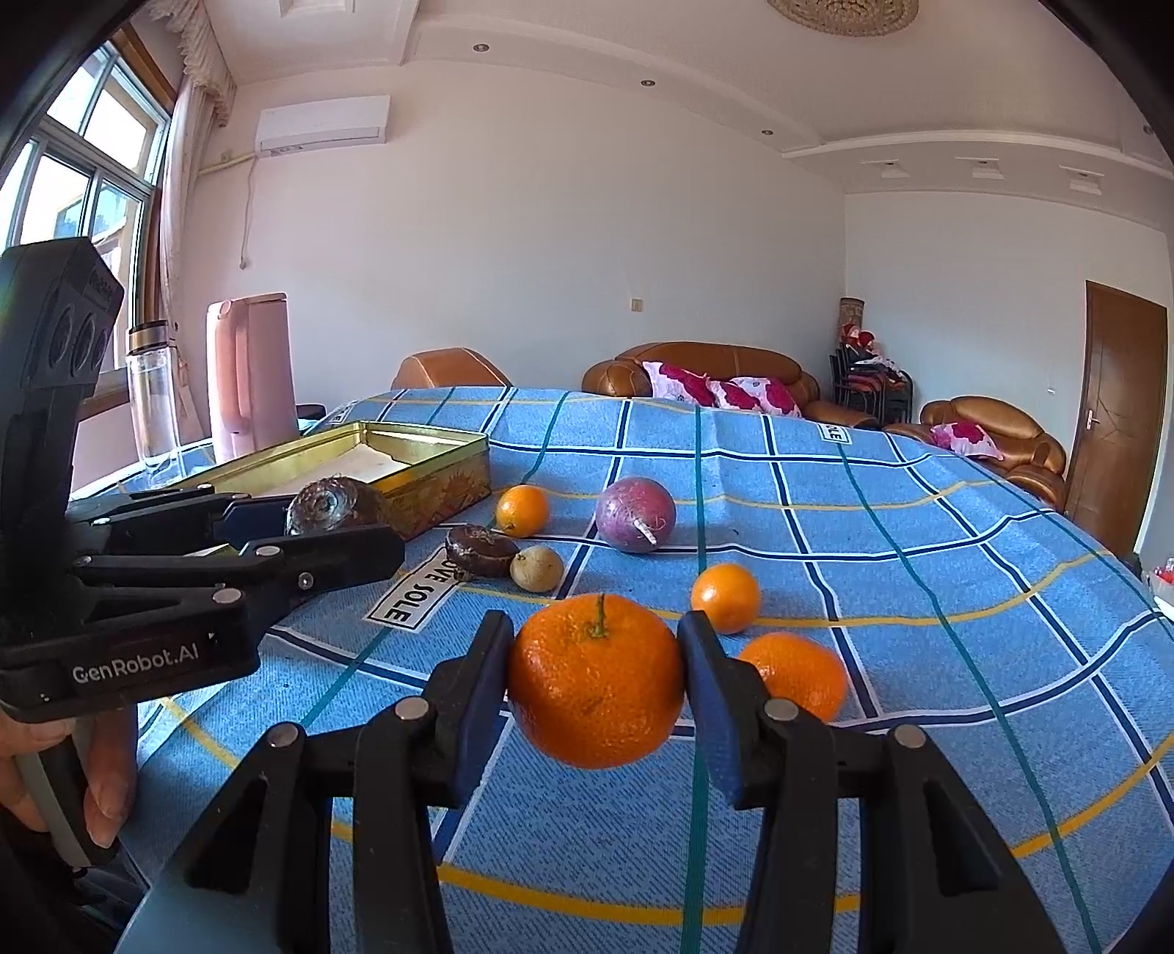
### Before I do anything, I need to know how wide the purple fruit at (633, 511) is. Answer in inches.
2.0 inches.

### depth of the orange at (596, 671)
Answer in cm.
9.4 centimeters.

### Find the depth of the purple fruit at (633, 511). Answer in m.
0.273 meters.

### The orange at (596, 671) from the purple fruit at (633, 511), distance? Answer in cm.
18.4 centimeters.

